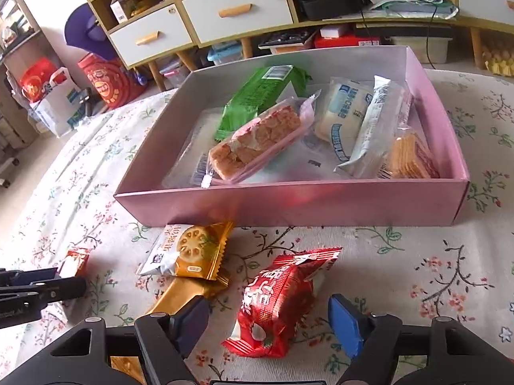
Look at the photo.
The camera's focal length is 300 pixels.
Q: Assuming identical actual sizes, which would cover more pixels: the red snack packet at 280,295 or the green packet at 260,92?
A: the red snack packet
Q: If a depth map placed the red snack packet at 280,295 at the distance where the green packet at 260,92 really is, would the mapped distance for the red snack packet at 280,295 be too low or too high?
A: too high
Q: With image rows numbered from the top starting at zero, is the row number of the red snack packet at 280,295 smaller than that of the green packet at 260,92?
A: no
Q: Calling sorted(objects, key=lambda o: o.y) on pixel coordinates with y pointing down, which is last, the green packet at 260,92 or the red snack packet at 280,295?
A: the red snack packet
